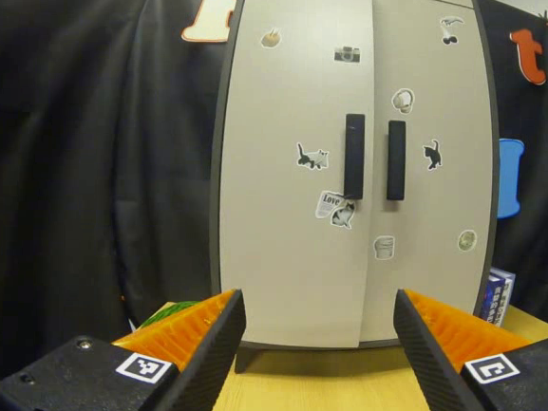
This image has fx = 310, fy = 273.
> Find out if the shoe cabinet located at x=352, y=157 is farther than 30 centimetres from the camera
Yes
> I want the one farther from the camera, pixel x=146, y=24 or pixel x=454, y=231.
pixel x=146, y=24
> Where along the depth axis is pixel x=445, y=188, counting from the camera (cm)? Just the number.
43.2
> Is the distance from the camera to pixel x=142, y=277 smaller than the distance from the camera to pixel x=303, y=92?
No
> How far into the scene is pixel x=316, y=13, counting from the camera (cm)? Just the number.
38.7
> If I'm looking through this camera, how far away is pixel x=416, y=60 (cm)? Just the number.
40.5
